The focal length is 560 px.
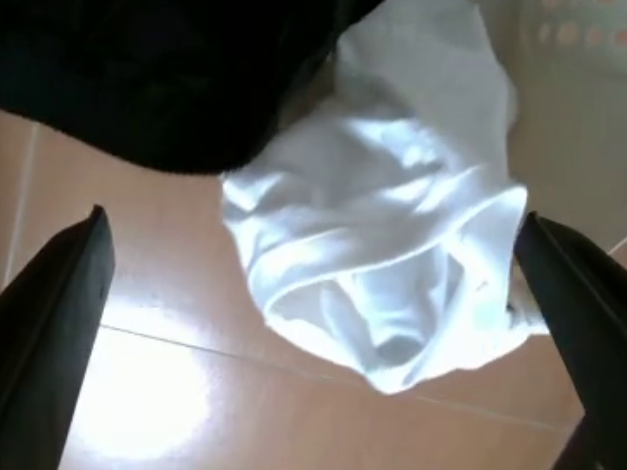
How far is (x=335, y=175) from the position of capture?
315mm

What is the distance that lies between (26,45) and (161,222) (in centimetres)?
40.7

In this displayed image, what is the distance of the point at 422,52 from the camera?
36.7 cm

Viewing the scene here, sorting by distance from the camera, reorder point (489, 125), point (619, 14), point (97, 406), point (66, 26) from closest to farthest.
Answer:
point (66, 26)
point (489, 125)
point (619, 14)
point (97, 406)

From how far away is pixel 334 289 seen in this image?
13.09 inches

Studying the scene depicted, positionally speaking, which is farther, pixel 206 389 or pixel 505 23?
pixel 206 389

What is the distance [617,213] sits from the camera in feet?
1.30

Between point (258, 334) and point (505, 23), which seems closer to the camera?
point (505, 23)

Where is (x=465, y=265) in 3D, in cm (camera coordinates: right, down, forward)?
(8.0, 1.7, 30.4)

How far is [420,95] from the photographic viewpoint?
32.7 centimetres

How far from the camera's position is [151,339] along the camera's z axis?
69.9cm

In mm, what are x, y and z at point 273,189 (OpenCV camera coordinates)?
(-22, -24, 306)

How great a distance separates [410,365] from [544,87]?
1.090 feet

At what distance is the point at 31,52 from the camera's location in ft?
0.85

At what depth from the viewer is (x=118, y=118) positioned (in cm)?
27.1

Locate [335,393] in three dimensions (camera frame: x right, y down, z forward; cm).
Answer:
(3.1, 21.8, 76.6)

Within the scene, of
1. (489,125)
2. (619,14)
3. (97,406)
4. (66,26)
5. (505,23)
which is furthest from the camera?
(97,406)

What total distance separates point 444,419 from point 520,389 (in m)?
0.12

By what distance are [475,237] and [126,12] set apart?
204mm

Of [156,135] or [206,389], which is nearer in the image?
[156,135]

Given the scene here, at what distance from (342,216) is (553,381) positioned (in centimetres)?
63.7

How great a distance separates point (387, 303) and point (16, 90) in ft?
0.72

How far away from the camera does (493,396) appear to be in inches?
31.68
